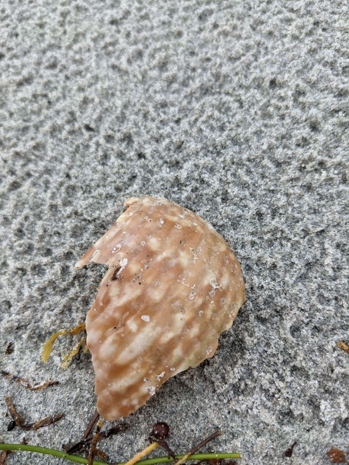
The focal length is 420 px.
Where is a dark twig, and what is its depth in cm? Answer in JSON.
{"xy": [90, 439], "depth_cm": 13.6}
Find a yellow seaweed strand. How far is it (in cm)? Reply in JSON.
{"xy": [56, 335], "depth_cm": 14.6}
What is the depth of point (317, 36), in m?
0.155
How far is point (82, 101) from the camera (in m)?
0.166
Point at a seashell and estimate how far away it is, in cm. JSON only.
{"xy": [157, 300], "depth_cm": 12.1}
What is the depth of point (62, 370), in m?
0.147
